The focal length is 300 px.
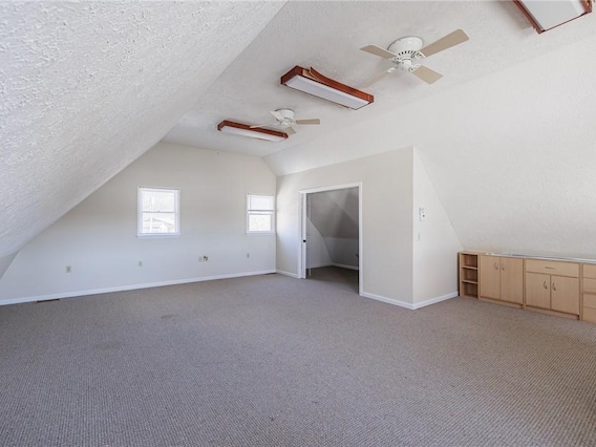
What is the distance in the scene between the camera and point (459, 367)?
2.78m

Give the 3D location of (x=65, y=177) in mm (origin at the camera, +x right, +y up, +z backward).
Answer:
(-1377, 270, -1731)

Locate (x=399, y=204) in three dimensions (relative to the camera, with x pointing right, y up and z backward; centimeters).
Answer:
(154, 30, -468)

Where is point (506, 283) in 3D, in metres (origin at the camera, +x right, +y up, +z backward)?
(3.24, -0.94, -4.83)

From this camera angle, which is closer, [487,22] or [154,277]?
[487,22]

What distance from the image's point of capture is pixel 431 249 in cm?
485

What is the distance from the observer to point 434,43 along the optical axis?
7.58ft

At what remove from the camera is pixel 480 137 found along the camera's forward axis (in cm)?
384

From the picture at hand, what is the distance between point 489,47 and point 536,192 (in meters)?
2.21

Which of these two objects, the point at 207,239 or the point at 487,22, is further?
the point at 207,239

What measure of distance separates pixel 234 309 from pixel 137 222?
9.11 ft

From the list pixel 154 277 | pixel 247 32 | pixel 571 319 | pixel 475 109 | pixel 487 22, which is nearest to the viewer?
pixel 247 32

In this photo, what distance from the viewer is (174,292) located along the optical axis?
17.8ft

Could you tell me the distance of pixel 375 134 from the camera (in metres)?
4.71

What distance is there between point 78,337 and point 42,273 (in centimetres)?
236

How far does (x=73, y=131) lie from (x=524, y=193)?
16.1ft

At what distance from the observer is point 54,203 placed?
2.30 meters

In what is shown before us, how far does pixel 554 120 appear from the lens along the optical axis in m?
3.24

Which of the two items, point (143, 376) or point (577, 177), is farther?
point (577, 177)

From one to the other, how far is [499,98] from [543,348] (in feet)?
8.82

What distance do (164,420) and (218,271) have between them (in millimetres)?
4775

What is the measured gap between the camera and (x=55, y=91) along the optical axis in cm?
67

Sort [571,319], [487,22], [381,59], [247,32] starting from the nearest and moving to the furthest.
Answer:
[247,32], [487,22], [381,59], [571,319]
